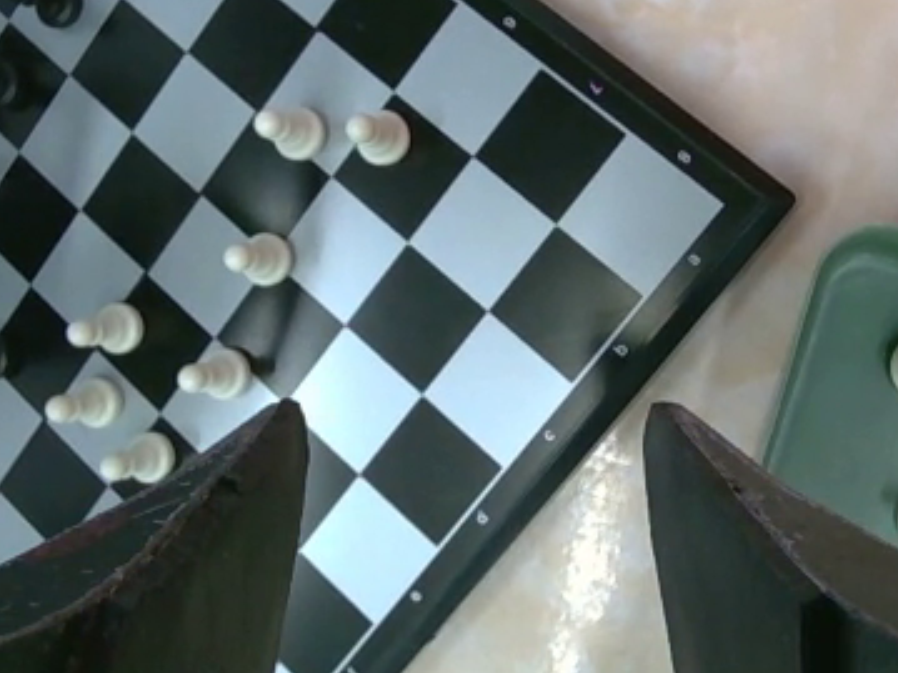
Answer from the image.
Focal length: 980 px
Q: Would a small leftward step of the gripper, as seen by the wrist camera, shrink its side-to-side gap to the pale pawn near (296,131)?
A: Yes.
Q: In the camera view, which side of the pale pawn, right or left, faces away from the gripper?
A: Left.
